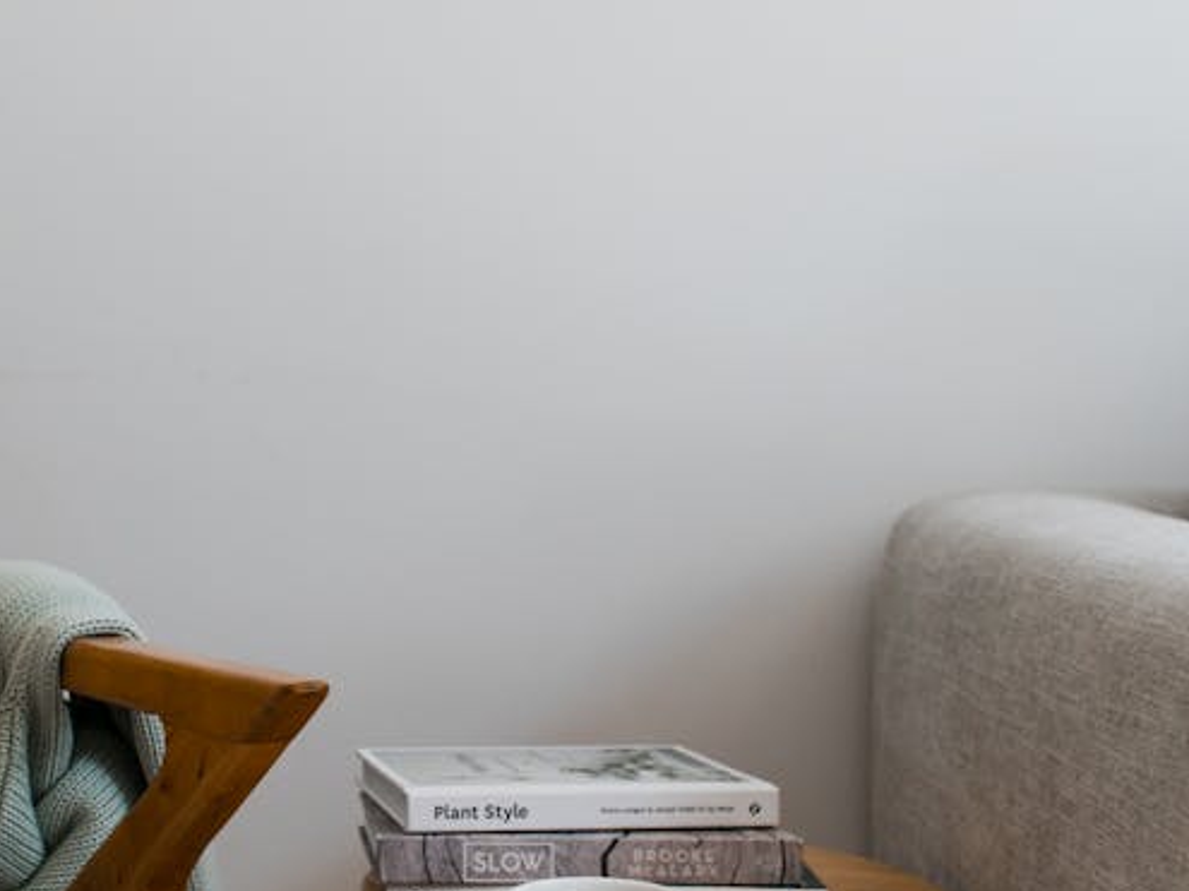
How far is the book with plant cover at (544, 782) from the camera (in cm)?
111.7
